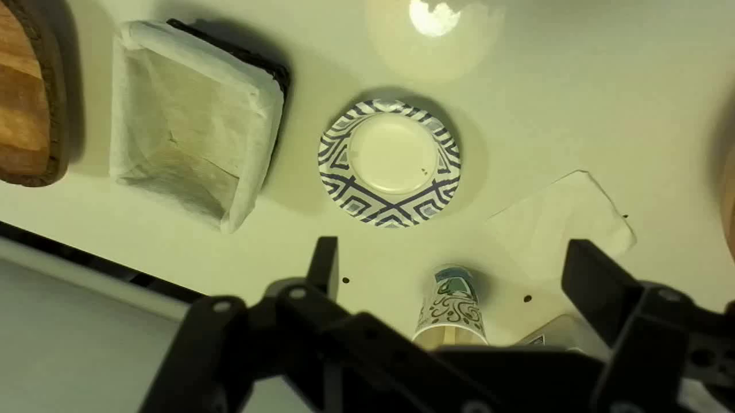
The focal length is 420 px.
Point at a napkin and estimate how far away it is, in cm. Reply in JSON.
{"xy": [562, 218], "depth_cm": 47.7}
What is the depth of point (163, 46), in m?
0.361
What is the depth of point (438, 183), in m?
0.454
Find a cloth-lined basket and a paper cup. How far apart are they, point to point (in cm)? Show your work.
Cloth-lined basket: at (189, 126), depth ≈ 47.9 cm
Paper cup: at (456, 304), depth ≈ 47.2 cm
Offset in the image plane ≈ 36.3 cm
Depth offset = 47.9 - 47.2 = 0.7 cm
Straight-line distance = sqrt(offset in the image plane^2 + depth offset^2) = sqrt(36.3^2 + 0.7^2) = 36.3 cm
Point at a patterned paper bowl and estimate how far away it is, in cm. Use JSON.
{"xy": [390, 212], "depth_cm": 48.2}
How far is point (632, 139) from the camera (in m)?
0.415
